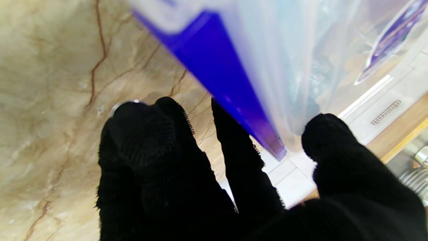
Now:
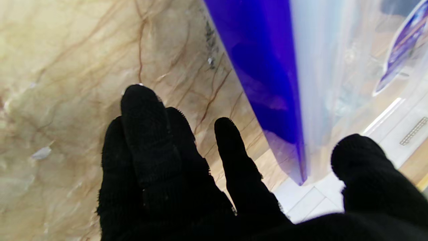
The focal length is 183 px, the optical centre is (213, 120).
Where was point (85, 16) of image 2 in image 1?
out of view
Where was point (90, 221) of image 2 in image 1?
[51, 183]
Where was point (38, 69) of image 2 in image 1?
out of view
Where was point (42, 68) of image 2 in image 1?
out of view
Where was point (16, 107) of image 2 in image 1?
out of view
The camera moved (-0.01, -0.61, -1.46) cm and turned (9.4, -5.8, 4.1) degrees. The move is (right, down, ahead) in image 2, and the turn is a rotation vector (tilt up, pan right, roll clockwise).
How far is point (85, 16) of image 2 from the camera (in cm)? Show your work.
Match in image 1: out of view, so can't triangulate
Depth ≈ 7.7 cm
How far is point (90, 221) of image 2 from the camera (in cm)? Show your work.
Match in image 1: (51, 183)
Lens distortion: small
With the camera's turn undone = (51, 183) rotated by (-9.4, 5.8, -4.1) degrees = (77, 223)
Parallax in x = 77 - 90 = -13 px
Pixels from centre = 77 - 213 = -136 px
Depth = (focal length × move right - pixels from centre × move ahead) / parallax = (183 × (-0.01) - (-136) × (-1.46)) / (-13) = (-1.83 - 198.56) / (-13) = -200.39 / (-13) = 15.4 cm
